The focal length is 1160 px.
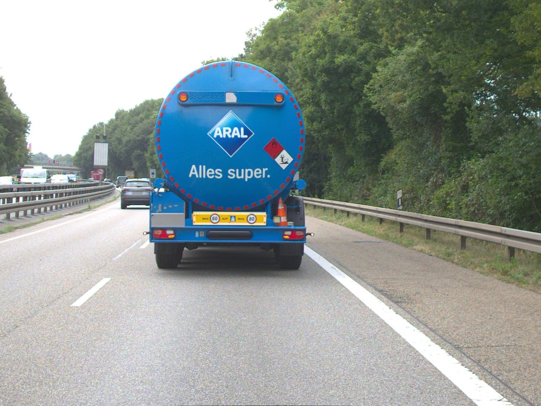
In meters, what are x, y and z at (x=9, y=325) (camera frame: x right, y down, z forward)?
(-2.69, 1.25, 11.93)

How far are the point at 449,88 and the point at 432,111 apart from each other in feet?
4.88

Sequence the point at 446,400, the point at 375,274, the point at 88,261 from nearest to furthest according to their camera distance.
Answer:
the point at 446,400 < the point at 375,274 < the point at 88,261

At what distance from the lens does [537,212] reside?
32.4m

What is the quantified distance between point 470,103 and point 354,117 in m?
17.7

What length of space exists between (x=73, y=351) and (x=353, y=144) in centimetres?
5677

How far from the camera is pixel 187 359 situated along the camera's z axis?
9.81 m

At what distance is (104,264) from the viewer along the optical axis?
20132mm

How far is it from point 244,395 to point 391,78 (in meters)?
40.5

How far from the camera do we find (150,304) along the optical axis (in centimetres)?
1399

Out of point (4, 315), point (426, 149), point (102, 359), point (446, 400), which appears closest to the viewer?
point (446, 400)

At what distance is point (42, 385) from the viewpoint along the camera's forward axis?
8528 millimetres

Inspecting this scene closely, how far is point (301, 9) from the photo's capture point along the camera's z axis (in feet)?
262

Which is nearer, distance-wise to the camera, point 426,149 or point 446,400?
point 446,400

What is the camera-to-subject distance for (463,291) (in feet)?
52.6

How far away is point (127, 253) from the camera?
23222 millimetres

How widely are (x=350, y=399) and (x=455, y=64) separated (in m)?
29.1

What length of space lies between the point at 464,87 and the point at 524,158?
170 inches

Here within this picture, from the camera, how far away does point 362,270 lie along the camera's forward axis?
1950cm

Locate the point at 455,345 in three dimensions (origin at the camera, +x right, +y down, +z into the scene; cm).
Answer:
(173, 133, 1087)

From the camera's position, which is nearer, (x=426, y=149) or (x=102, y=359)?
(x=102, y=359)

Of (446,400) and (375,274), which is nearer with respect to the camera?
(446,400)

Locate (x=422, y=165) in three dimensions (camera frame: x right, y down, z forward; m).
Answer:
(6.23, -1.54, 47.47)
